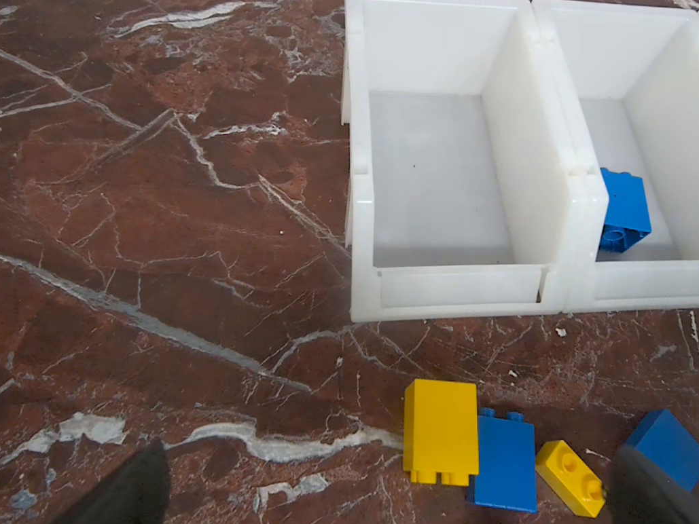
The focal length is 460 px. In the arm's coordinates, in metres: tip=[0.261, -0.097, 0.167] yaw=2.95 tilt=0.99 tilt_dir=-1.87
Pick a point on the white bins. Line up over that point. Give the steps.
White bins: at (569, 296)
Where the gripper would land: (336, 484)
Gap right in the picture ≈ 0.122 m
Gap up in the picture ≈ 0.084 m
Picture right, in the arm's axes = (cos(yaw), sin(yaw)) = (cos(2.95), sin(2.95)) = (-0.982, 0.190)
Picture up, in the arm's axes = (-sin(yaw), cos(yaw)) = (-0.190, -0.982)
Move = gap right * picture right + gap up * picture up = 0.122 * (-0.982, 0.190) + 0.084 * (-0.190, -0.982) = (-0.136, -0.059) m
New position = tip + move = (0.261, -0.097) + (-0.136, -0.059) = (0.125, -0.156) m
Distance to move = sqrt((-0.136)^2 + (-0.059)^2) = 0.148 m
Lined up already (within 0.02 m)? 0.148 >= 0.02, so no
